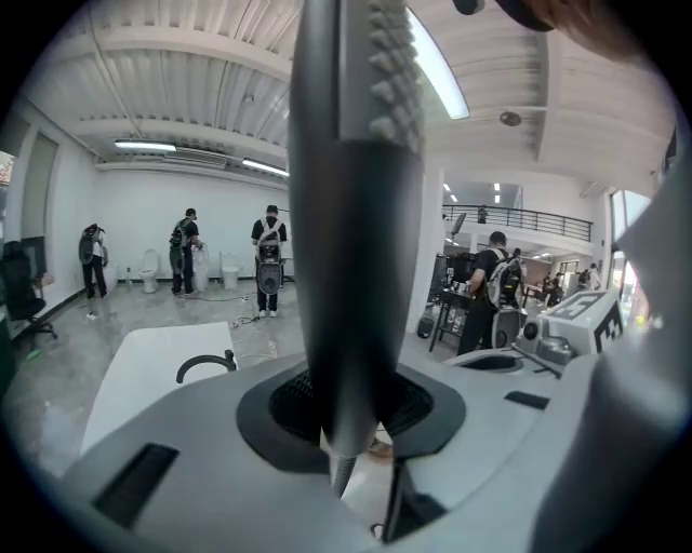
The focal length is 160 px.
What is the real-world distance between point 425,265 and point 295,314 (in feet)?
6.93

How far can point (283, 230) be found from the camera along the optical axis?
2140mm

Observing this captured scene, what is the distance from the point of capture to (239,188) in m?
3.21

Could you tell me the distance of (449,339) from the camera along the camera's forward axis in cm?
217.7

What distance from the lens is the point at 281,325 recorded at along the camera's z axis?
209.6 centimetres

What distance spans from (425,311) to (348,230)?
285.7 centimetres

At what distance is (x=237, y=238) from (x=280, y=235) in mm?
2251

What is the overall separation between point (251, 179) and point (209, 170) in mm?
954

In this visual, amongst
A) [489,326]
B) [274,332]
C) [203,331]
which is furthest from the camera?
[274,332]

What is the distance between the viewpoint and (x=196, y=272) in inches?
100.41

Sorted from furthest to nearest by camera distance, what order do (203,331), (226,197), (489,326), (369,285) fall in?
(226,197), (489,326), (203,331), (369,285)

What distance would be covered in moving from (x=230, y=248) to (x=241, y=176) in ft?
5.59

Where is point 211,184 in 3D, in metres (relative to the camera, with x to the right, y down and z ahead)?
(-2.998, -1.961, 2.766)

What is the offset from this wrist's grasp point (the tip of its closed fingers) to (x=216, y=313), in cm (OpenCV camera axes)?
(-191.7, 57.3, 190.0)

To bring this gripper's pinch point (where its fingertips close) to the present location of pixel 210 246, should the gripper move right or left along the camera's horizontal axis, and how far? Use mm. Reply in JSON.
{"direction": "left", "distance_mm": 3125}

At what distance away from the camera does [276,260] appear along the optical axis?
2113 mm

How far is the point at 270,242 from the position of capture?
200.0 cm

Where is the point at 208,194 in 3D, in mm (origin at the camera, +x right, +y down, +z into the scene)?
(-3060, -1713, 2790)

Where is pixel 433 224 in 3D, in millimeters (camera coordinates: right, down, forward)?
(1235, -675, 2100)

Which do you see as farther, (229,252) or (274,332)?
(229,252)

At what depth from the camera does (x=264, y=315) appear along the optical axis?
2.23 m

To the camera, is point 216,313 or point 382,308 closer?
point 382,308

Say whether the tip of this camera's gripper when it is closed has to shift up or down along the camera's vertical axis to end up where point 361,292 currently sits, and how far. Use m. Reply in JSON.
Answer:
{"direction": "up", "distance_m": 0.047}

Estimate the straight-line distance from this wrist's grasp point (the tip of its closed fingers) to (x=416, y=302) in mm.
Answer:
2499

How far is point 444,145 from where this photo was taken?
1704 mm

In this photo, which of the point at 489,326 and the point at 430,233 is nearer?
the point at 489,326

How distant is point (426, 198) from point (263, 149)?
2.74 metres
